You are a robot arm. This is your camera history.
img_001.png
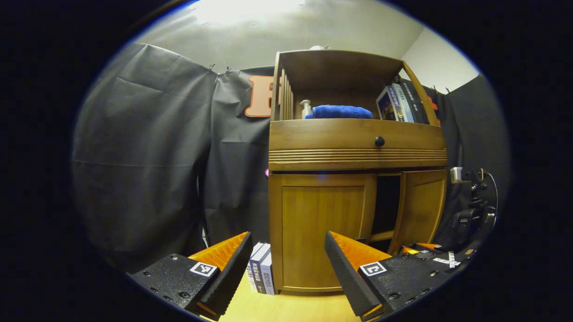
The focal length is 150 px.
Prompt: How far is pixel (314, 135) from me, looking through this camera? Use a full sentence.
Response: Judging by eye, pixel (314, 135) is 33.8 cm from the camera.

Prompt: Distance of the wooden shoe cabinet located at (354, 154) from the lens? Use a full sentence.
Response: In camera coordinates, the wooden shoe cabinet located at (354, 154) has a depth of 31.1 cm.

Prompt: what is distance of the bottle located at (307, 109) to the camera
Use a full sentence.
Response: From where the picture was taken, the bottle located at (307, 109) is about 59.5 cm away.

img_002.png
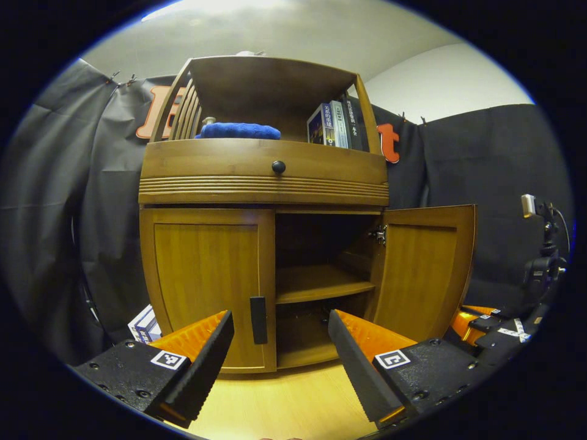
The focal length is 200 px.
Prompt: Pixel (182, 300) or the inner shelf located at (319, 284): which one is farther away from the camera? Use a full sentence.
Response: Of pixel (182, 300) and the inner shelf located at (319, 284), the one farther from the camera is the inner shelf located at (319, 284).

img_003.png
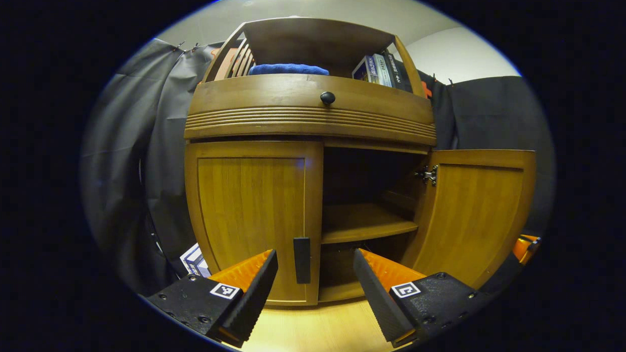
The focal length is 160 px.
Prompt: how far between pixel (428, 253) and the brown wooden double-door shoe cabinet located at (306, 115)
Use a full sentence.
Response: Between pixel (428, 253) and the brown wooden double-door shoe cabinet located at (306, 115), the distance is 42.7 cm.

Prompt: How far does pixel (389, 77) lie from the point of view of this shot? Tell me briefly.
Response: Along the camera's viewing axis, pixel (389, 77) is 36.1 cm out.

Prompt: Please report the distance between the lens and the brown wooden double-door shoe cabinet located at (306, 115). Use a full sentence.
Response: The camera sees the brown wooden double-door shoe cabinet located at (306, 115) at a depth of 24.2 cm.

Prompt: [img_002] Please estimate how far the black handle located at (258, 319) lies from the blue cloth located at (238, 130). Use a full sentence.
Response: The real-world distance between the black handle located at (258, 319) and the blue cloth located at (238, 130) is approximately 43.9 cm.

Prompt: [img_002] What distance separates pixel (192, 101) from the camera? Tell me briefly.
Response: The z-distance from the camera to pixel (192, 101) is 51.7 cm.

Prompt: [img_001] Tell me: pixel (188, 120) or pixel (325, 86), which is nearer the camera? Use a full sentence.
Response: Between pixel (325, 86) and pixel (188, 120), the nearer to the camera turns out to be pixel (188, 120).

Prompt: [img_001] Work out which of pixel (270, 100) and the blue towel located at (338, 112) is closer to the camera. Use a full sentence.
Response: Between pixel (270, 100) and the blue towel located at (338, 112), the one closer to the camera is the blue towel located at (338, 112).

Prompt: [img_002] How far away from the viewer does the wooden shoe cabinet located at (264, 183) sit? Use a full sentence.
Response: The camera is separated from the wooden shoe cabinet located at (264, 183) by 33.6 cm.

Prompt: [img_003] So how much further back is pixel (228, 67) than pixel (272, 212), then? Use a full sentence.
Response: Pixel (228, 67) sits deeper in the scene than pixel (272, 212), by 6.9 cm.

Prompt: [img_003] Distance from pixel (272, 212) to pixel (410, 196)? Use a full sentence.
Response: The direct distance between pixel (410, 196) and pixel (272, 212) works out to 34.4 cm.

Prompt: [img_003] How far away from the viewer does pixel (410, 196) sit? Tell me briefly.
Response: The camera sees pixel (410, 196) at a depth of 36.7 cm.

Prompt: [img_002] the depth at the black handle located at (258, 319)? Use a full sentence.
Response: From the lens, the black handle located at (258, 319) is about 33.5 cm away.

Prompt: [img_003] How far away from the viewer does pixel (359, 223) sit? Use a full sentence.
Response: Seen from the camera, pixel (359, 223) lies at a depth of 37.1 cm.

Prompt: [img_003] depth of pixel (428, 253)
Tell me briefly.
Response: The z-distance from the camera to pixel (428, 253) is 26.6 cm.

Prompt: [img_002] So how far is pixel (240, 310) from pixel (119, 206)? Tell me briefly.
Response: The distance of pixel (240, 310) from pixel (119, 206) is about 60.2 cm.

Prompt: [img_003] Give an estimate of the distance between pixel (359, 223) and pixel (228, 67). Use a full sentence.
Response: The actual distance between pixel (359, 223) and pixel (228, 67) is close to 64.5 cm.

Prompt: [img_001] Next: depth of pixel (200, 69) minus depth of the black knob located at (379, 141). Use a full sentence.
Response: From the camera, pixel (200, 69) is more distant than the black knob located at (379, 141) by 33.1 cm.

